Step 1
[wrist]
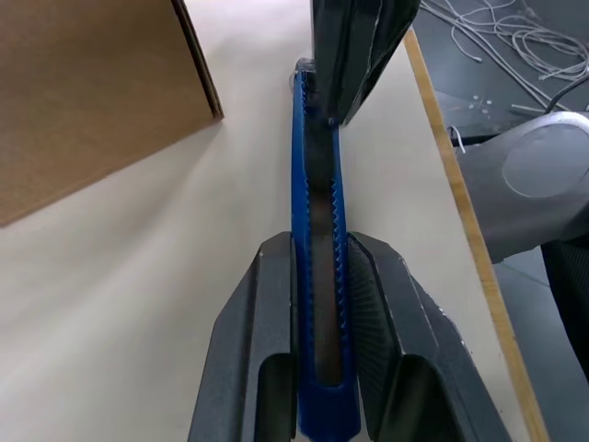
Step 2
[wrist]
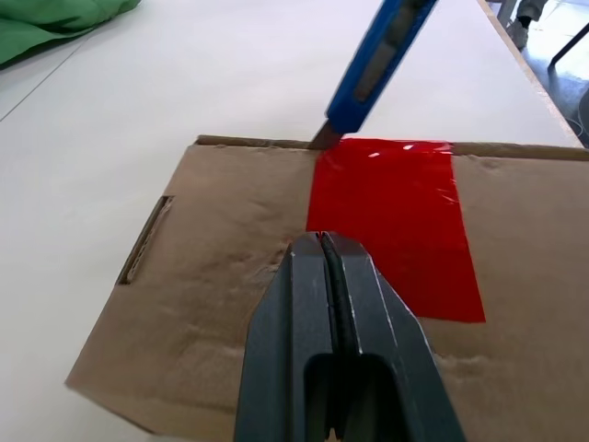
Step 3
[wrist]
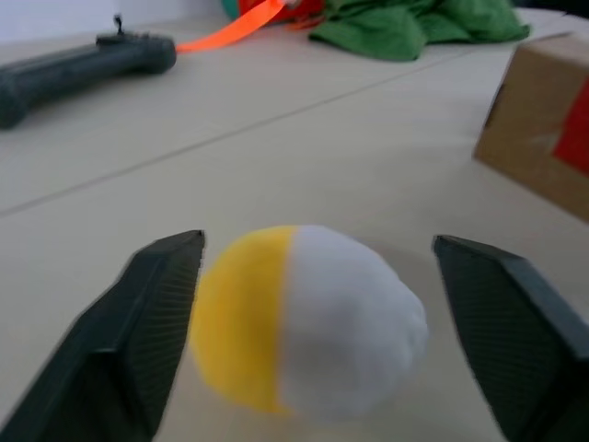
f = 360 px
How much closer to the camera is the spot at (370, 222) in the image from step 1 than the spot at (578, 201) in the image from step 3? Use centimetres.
11.6
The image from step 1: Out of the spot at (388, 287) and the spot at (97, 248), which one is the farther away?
spot at (97, 248)
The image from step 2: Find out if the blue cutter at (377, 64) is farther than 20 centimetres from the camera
no
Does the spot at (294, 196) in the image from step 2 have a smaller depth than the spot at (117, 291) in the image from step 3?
no
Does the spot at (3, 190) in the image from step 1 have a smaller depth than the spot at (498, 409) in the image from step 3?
no
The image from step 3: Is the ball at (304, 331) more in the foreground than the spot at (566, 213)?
yes
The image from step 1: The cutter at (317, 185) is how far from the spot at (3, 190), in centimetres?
9.9
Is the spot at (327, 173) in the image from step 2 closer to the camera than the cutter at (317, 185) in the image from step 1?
no
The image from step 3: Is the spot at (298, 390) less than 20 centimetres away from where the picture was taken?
yes
